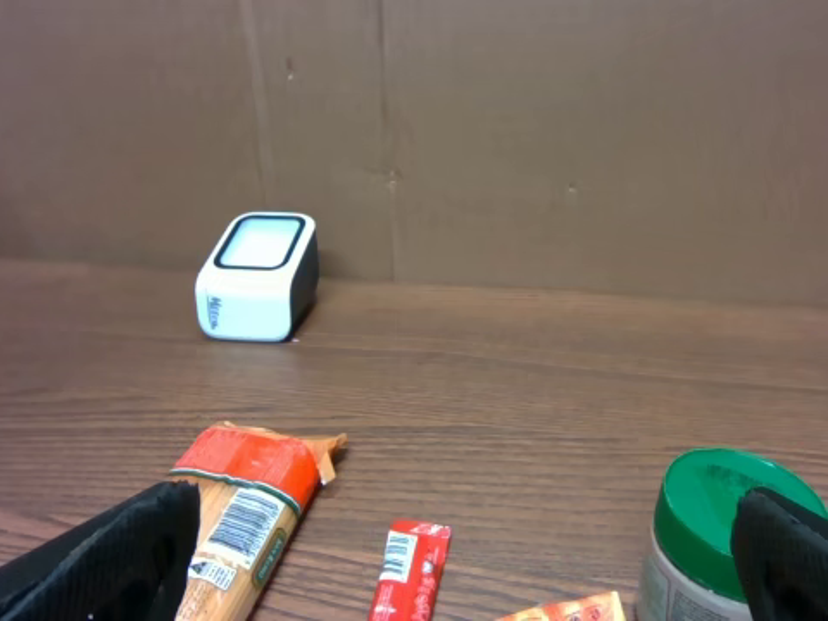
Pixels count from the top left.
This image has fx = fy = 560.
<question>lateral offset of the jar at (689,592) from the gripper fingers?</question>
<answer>right: 8.9 centimeters</answer>
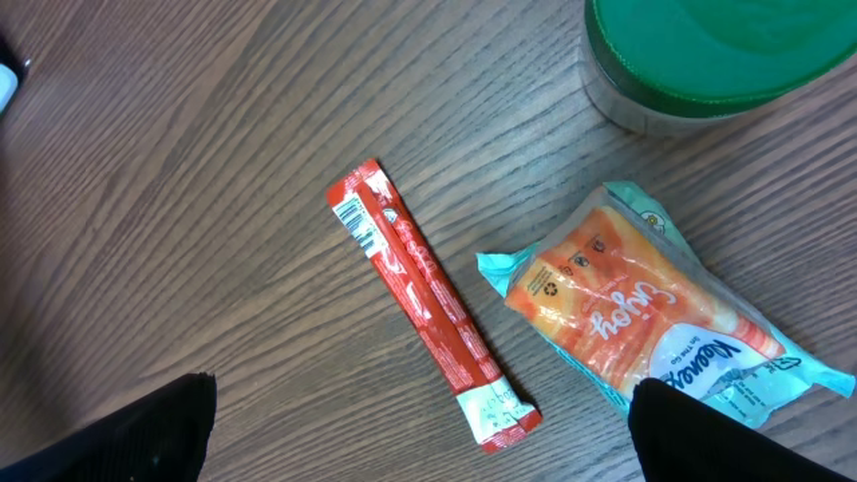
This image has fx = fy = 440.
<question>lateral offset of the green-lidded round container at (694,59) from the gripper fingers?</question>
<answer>right: 6.6 centimeters</answer>
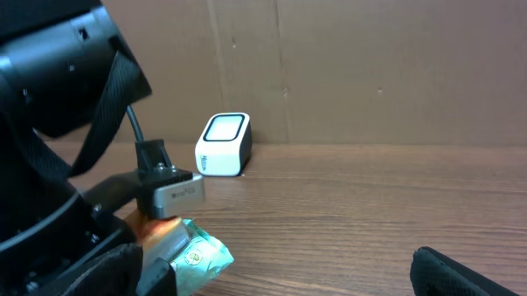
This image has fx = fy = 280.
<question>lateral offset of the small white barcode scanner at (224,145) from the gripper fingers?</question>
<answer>left: 10.0 centimeters</answer>
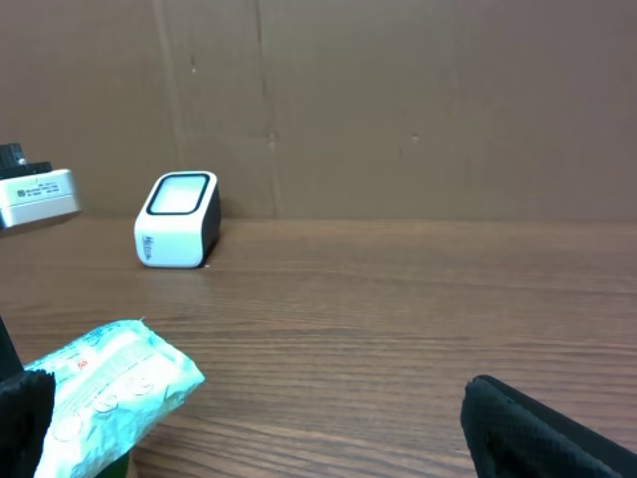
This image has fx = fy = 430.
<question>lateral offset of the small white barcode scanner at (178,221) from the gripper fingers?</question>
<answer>left: 10.0 centimeters</answer>
